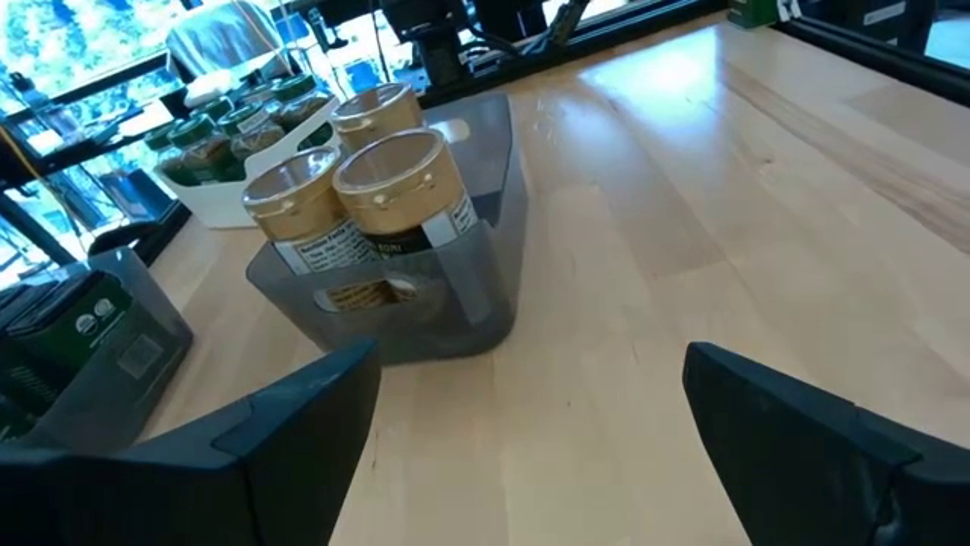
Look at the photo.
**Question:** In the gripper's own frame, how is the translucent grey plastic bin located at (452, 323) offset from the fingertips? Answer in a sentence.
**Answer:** Move 1.2 inches to the left, 2.2 inches down and 5.6 inches forward.

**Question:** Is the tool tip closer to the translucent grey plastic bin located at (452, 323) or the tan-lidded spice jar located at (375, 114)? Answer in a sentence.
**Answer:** The translucent grey plastic bin sits closer.

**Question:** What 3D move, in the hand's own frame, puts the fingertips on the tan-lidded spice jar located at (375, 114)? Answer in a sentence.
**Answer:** In the end effector's own frame, reaching the tan-lidded spice jar located at (375, 114) takes a move of 3.2 inches to the left, 1.9 inches up and 8.7 inches forward.

